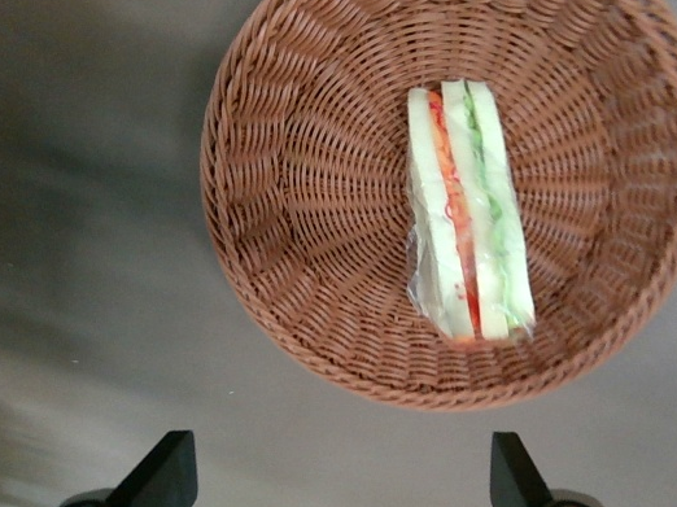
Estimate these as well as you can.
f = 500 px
what move, relative to the hand itself, reaches the round reddish-brown wicker basket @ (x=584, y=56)
Measure in inches. Reply in plain English.
The end effector reaches the round reddish-brown wicker basket with its fingertips after moving 5 inches right, 6 inches up and 6 inches forward.
The sandwich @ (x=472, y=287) - up or down from the gripper axis in the wrist image? Reply in plain English.
Aiming the end effector at the sandwich requires, in the camera image, a move up.
how far do I still have to push forward to be even with the sandwich
Measure in inches. Reply in plain English.
The axial distance from the jaws to the sandwich is 4 inches.
